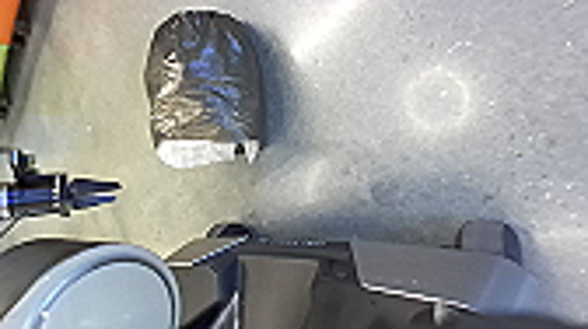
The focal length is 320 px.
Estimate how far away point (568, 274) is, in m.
0.472
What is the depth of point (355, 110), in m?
0.646
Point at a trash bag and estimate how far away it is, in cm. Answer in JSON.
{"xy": [204, 82], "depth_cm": 63.8}
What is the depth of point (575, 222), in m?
0.461
